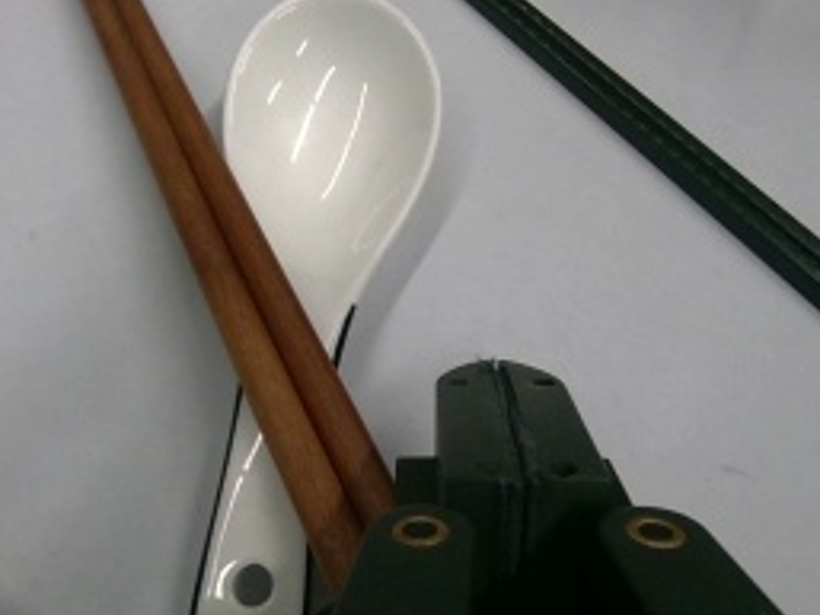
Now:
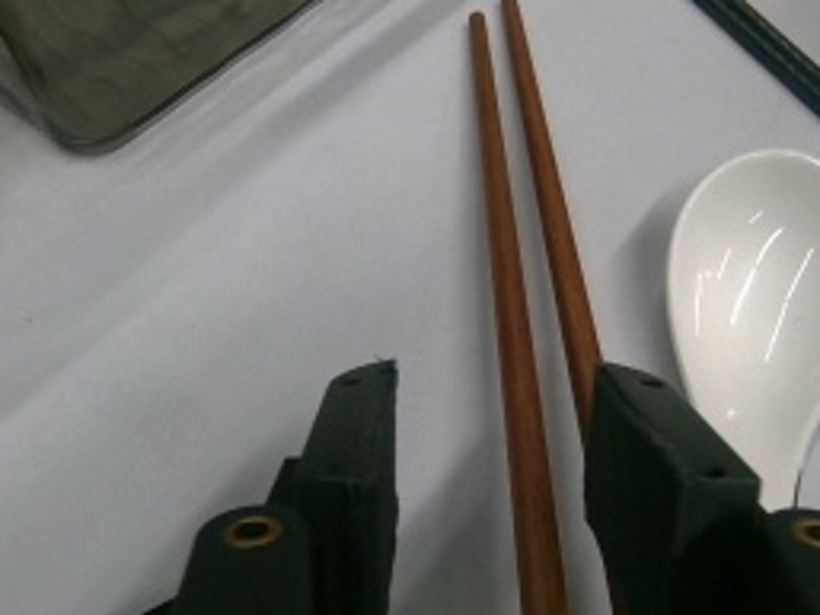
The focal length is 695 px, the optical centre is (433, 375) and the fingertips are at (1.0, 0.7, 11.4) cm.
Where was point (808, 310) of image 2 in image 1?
[370, 150]
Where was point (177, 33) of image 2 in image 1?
out of view
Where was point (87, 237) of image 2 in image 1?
out of view
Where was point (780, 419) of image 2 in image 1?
[339, 253]
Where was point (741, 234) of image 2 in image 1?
[301, 71]
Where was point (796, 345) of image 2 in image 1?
[356, 186]
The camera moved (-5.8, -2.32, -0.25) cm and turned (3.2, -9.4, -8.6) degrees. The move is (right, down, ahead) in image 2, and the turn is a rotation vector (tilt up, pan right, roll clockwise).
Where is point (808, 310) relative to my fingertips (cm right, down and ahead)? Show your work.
Match in image 1: (370, 150)
Lens distortion: small
With the camera's turn undone = (370, 150) rotated by (-3.2, 9.4, 8.6) degrees = (515, 193)
Disparity in x = 515 - 808 = -293 px
Pixels from centre = 515 - 433 = 82 px
Depth = (focal length * move right - pixels from centre * move ahead) / disparity = (695 * (-5.8) - 82 * (-0.25)) / (-293) = (-4031 - (-20.5)) / (-293) = -4010.5 / (-293) = 13.7 cm
Right of the camera = (x - centre x) * depth / focal length = (808 - 433) * 13.7 / 695 = 7.4 cm
Down from the camera = (y - centre y) * depth / focal length = (310 - 375) * 13.7 / 695 = -1.3 cm
Offset = (right, down, depth) - fingertips = (7.4, -1.3, 13.7) - (1.0, 0.7, 11.4) = (6.4, -2.0, 2.3) cm
Between the fingers? no
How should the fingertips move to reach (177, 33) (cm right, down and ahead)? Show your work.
Match in image 1: out of view, so can't triangulate
Estimated depth ~ 15.4 cm
Right of the camera = (x - centre x) * depth / focal length = (177 - 433) * 15.4 / 695 = -5.7 cm
Down from the camera = (y - centre y) * depth / focal length = (33 - 375) * 15.4 / 695 = -7.6 cm
Offset = (right, down, depth) - fingertips = (-5.7, -7.6, 15.4) - (1.0, 0.7, 11.4) = (-6.7, -8.3, 4.0) cm
Between the fingers? no
